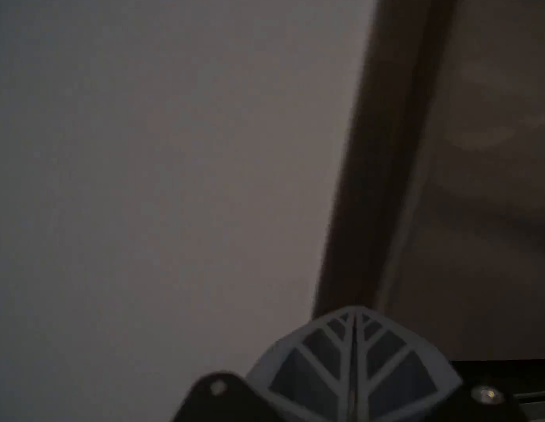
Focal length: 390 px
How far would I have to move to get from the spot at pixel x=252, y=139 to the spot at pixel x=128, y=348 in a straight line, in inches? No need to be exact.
Somewhere around 6 inches.

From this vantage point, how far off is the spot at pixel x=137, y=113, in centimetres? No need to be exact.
The depth is 18 centimetres.

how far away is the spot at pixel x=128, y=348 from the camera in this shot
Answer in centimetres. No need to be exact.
It's roughly 23 centimetres from the lens.

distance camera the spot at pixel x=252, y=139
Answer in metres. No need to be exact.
Close to 0.18 metres.

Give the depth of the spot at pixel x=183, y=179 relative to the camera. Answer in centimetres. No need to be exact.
19 centimetres from the camera.

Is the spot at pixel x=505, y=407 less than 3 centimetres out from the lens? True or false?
False.

